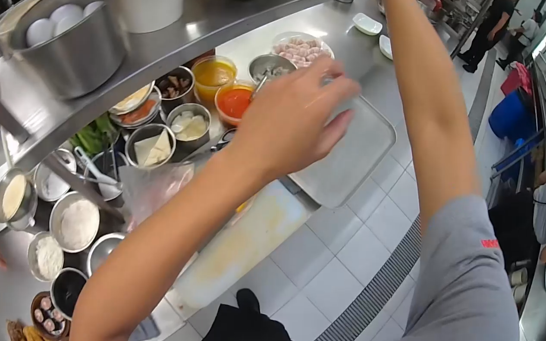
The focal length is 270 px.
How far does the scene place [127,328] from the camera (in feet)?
0.67

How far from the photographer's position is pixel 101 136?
55.9 centimetres

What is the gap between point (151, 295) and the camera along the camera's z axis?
0.23 metres

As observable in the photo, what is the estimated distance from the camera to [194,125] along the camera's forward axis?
74.0cm

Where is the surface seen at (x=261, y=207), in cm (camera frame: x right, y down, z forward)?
(-2.9, 9.8, 69.5)

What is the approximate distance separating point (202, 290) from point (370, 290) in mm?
1234

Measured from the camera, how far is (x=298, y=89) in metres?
0.23

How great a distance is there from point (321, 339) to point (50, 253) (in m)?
1.39

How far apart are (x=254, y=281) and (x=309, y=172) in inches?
37.04

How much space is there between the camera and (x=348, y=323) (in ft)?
4.41

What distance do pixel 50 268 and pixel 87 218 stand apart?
0.599 ft

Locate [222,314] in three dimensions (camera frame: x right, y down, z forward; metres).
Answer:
(-0.160, 0.497, 0.805)

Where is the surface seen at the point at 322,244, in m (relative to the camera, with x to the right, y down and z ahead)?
(0.309, 0.446, 1.561)

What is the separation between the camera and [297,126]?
8.54 inches

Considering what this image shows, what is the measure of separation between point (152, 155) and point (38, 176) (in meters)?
0.37

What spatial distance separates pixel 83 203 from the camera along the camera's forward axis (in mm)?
573

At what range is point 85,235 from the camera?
0.56 metres
